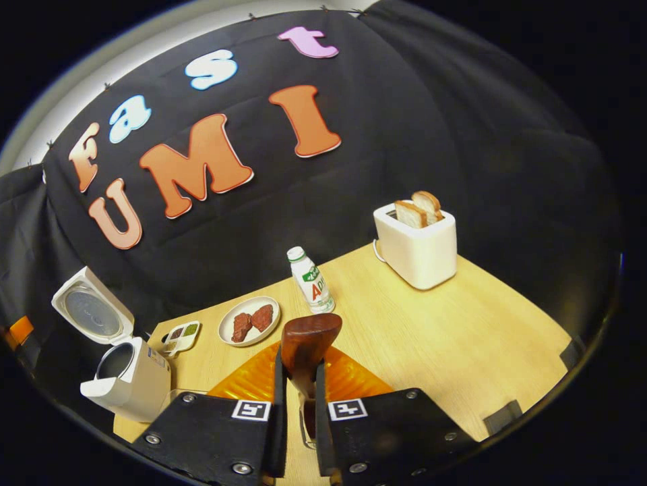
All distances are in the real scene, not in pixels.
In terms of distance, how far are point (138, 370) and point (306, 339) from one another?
1.670 ft

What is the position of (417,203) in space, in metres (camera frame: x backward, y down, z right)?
(-0.451, -0.100, 0.215)

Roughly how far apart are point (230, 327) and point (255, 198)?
1.606 ft

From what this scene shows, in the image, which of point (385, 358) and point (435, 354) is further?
point (385, 358)

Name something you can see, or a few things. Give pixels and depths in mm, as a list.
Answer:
- dark brown wooden spoon (307,347): 94 mm

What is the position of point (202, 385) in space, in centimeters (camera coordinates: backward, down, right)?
(-35.9, 40.0, -28.4)

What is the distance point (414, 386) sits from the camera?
0.25m

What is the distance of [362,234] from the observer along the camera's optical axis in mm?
841

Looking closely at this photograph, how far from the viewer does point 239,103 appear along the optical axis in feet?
1.81

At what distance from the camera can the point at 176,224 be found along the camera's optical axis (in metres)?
0.68

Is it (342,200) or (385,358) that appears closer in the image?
(385,358)

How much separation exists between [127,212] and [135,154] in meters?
0.28

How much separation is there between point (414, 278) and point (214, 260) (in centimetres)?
70.6

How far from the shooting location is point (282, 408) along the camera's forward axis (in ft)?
0.21

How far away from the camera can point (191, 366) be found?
433 mm

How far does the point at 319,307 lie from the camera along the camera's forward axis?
1.649 feet

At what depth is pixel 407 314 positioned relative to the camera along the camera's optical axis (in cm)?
41.7

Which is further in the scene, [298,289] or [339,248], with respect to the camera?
[339,248]
